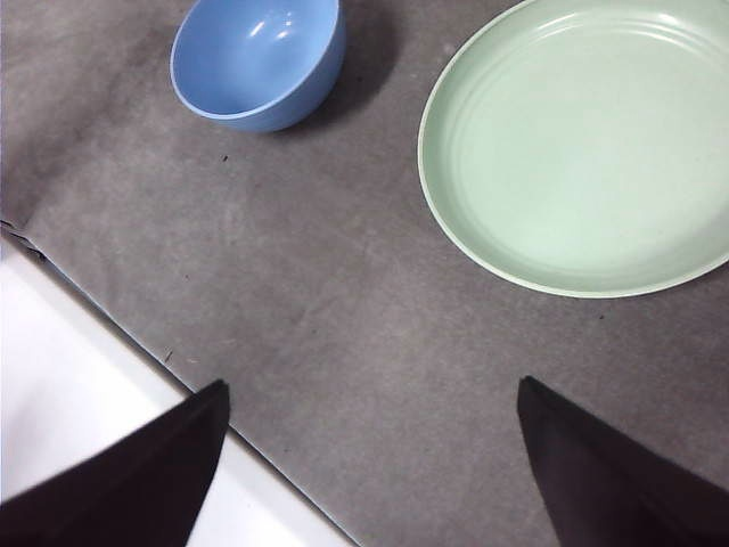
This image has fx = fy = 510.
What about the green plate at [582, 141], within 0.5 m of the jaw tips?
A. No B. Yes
B.
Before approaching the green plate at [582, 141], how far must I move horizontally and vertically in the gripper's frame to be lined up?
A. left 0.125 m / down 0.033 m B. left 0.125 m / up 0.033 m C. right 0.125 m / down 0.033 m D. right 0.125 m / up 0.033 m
D.
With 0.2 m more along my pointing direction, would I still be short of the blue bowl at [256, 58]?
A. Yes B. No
A.
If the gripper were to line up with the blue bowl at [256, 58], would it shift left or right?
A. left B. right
A.
